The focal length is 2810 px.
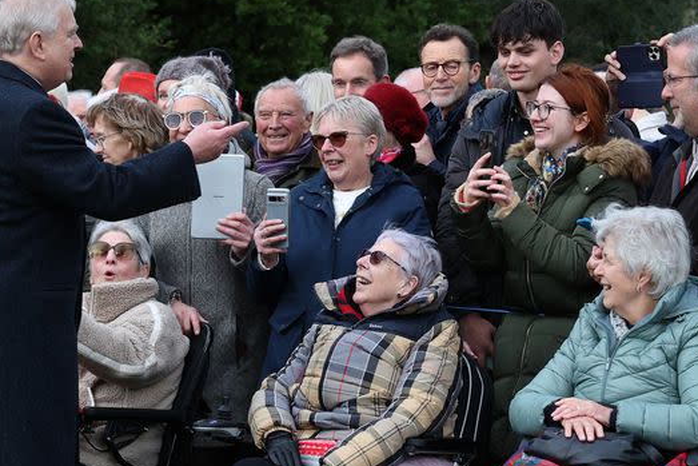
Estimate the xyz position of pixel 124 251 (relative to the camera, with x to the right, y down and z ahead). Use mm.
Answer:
(-928, 77, 11611)

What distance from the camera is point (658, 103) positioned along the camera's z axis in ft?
40.2

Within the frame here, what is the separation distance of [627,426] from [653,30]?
37.6m

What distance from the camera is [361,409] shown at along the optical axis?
10623 millimetres

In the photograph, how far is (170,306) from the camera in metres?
11.8

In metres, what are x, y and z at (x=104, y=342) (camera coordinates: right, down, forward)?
(-0.96, 0.43, 11.06)

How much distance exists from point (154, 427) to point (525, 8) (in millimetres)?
2588

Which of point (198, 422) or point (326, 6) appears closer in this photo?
point (198, 422)

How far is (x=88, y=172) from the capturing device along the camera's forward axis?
28.9 feet

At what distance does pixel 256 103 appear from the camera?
43.3ft

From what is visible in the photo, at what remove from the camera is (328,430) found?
10.7 metres

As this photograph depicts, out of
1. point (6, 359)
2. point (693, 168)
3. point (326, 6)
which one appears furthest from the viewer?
point (326, 6)

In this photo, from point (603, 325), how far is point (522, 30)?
7.86ft

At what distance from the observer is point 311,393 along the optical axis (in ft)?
35.6

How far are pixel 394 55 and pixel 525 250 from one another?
105 ft

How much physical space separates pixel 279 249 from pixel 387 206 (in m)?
0.54

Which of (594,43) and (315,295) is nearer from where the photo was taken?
(315,295)

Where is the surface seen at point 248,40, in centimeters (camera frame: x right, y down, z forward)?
(-144, -276, 4033)

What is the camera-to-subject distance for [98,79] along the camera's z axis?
34.6 metres

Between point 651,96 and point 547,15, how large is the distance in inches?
22.8

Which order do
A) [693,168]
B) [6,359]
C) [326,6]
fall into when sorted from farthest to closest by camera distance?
1. [326,6]
2. [693,168]
3. [6,359]

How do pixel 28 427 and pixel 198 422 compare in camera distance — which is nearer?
pixel 28 427

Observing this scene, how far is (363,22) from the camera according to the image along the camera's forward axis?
136 feet
